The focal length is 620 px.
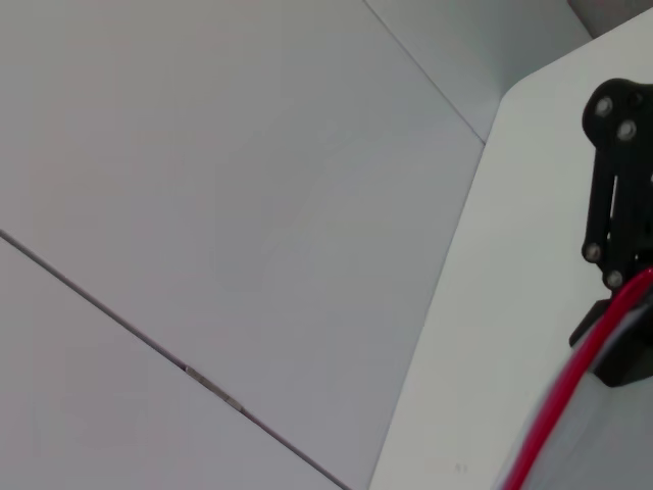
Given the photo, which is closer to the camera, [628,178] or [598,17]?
[628,178]

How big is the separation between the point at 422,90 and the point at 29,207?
387 mm

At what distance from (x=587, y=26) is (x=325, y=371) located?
0.735 meters

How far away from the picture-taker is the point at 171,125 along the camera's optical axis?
41.6 centimetres

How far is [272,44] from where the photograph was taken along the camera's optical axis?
1.613 ft

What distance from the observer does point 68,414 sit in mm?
332

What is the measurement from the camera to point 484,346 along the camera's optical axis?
1.430ft

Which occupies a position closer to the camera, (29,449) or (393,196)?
(29,449)

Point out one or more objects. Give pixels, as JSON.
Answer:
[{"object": "zipper", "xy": [570, 388]}]

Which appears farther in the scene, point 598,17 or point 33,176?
point 598,17

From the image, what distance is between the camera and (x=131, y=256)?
1.232 ft

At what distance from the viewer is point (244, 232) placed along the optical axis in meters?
0.431

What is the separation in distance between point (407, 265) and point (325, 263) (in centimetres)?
8.9

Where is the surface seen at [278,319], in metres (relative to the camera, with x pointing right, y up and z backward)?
(-0.029, -0.050, -0.431)

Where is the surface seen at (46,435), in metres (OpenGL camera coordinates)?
(-0.141, -0.097, -0.323)

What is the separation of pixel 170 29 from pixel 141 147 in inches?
3.75

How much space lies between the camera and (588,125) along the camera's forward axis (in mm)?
146

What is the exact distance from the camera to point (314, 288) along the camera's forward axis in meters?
0.458
